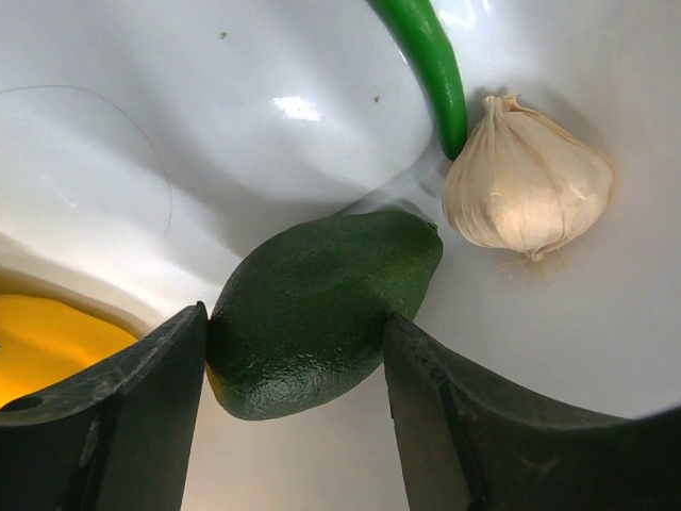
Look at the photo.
Prompt: How much jaw opening does the beige bulb at (x=529, y=180) require? Reply in plain English.
Response: About 0.045 m across.

